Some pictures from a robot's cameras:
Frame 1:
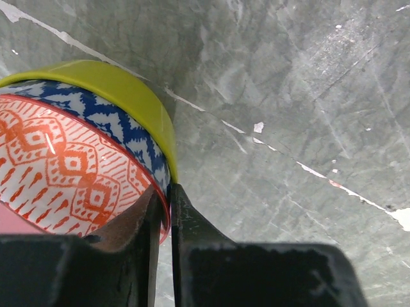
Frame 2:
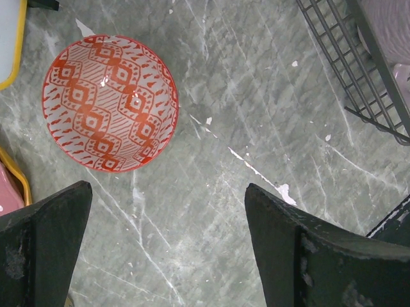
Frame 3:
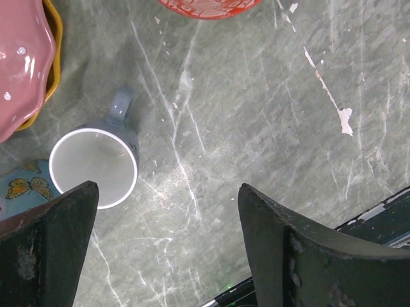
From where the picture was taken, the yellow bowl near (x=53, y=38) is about 21.6 cm away.
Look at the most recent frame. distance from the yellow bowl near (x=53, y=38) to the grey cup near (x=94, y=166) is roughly 12.0 cm
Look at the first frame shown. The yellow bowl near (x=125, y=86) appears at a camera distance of 12.8 cm.
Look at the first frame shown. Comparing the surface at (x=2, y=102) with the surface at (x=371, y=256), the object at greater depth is the surface at (x=371, y=256).
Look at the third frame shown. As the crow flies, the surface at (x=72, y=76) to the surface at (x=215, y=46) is 14.4 cm.
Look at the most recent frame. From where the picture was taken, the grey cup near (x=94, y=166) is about 26.7 cm away.
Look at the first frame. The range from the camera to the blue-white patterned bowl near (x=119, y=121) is 10.8 cm.
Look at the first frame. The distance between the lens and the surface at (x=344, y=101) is 15.7 cm.
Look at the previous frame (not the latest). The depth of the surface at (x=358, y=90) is 31.1 cm.
